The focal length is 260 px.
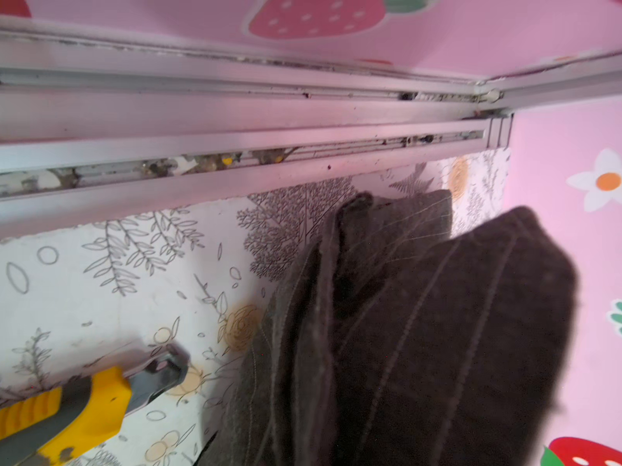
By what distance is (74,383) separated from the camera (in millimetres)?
102

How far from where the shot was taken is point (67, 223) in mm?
97

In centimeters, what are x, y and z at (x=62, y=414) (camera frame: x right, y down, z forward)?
(-9.3, 6.4, 9.4)

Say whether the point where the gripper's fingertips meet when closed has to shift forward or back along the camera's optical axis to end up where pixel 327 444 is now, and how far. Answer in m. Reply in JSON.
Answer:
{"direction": "back", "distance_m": 0.030}

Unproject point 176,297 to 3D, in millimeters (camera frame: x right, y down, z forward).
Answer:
(-65, 29, 124)

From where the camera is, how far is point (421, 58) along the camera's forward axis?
0.647ft

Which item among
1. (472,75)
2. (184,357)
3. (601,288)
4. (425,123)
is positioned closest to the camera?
(184,357)

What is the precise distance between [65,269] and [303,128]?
12.5cm

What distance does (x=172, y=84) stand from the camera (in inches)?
4.73

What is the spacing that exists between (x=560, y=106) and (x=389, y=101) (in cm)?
21.9

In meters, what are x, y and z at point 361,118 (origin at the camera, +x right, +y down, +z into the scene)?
(0.034, -0.073, 0.182)

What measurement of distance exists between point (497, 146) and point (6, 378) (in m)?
0.41

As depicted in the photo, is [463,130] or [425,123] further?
[463,130]

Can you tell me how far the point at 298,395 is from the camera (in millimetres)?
75

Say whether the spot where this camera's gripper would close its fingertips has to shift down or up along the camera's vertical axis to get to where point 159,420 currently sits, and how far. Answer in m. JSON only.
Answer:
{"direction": "down", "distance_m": 0.037}

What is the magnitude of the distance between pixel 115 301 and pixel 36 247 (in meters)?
0.03

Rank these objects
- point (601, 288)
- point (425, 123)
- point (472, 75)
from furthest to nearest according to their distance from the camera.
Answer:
point (601, 288)
point (472, 75)
point (425, 123)

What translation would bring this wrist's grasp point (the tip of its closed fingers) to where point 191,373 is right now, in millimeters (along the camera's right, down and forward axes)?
(-62, 17, 44)

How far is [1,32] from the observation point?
0.305 feet

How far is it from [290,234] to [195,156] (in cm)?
6.4

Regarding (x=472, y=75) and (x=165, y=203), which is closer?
(x=165, y=203)

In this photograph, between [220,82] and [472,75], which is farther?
[472,75]

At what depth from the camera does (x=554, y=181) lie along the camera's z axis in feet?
0.98

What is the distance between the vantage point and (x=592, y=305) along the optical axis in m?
0.30

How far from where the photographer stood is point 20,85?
0.309ft

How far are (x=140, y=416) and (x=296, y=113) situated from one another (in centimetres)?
17.0

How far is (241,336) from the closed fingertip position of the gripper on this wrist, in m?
0.07
